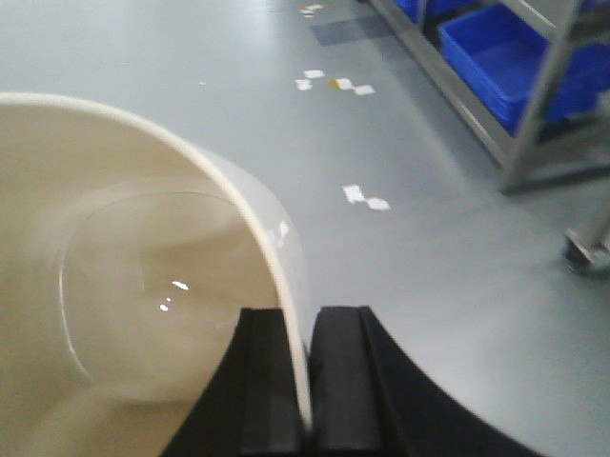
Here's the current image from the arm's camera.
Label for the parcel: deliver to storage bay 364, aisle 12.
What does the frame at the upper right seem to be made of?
Metal
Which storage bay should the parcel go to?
It should go to storage bay 364.
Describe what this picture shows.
A large pale, round-rimmed object is close to the camera above black gripper parts, with a shiny grey floor scattered with small white and yellowish pieces and a metal rack near blue containers behind it.
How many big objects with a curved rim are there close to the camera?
Just one
Check if the spot at (208, 121) is closer to camera than the spot at (245, 242). (yes/no)
no
camera to the spot at (404, 234) distance pls
roughly 1.33 metres
